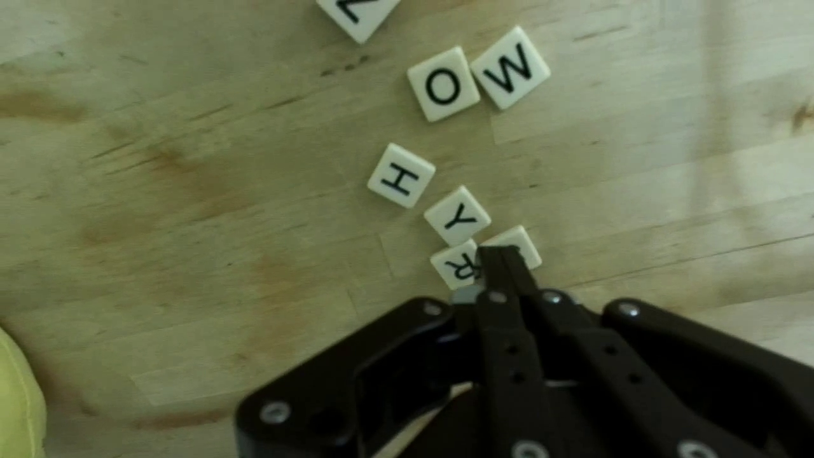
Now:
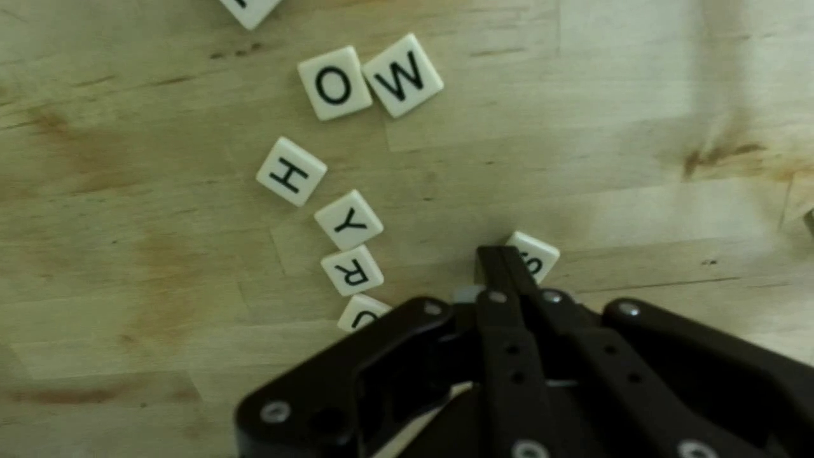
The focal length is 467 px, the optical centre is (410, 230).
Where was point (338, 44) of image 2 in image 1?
[445, 45]
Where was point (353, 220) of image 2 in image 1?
[463, 215]
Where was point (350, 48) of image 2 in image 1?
[457, 48]
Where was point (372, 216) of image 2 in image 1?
[481, 209]
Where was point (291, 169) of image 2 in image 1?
[402, 173]
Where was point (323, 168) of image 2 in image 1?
[432, 168]
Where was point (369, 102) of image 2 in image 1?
[477, 98]
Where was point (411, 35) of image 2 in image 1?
[517, 28]
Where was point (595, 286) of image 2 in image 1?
[702, 253]
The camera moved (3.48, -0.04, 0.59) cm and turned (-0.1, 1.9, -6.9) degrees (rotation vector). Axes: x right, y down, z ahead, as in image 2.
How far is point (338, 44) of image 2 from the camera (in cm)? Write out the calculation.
In image 1: (445, 45)
Lens distortion: small
With the camera's turn undone = (445, 45) rotated by (0.1, -1.9, 6.9) degrees = (451, 49)
Shift in x = 451 − 338 = 113 px
Pixels from centre = 451 − 410 = 41 px
Depth = (focal length × move right − pixels from centre × move ahead) ÷ shift = (467 × 3.48 − 41 × 0.59) ÷ 113 = (1625.16 − 24.19) ÷ 113 = 1600.97 ÷ 113 = 14.2 cm
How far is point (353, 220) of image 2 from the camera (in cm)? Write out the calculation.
In image 1: (463, 215)
Lens distortion: small
With the camera's turn undone = (463, 215) rotated by (0.1, -1.9, 6.9) degrees = (449, 220)
Shift in x = 449 − 353 = 96 px
Pixels from centre = 449 − 410 = 39 px
Depth = (focal length × move right − pixels from centre × move ahead) ÷ shift = (467 × 3.48 − 39 × 0.59) ÷ 96 = (1625.16 − 23.01) ÷ 96 = 1602.15 ÷ 96 = 16.7 cm
